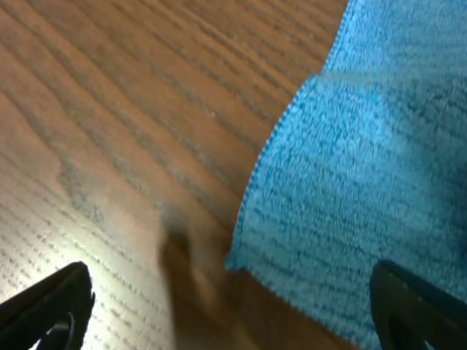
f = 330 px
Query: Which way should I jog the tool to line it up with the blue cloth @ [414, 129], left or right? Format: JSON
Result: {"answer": "right"}
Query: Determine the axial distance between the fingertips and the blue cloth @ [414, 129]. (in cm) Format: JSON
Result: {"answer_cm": 4.6}
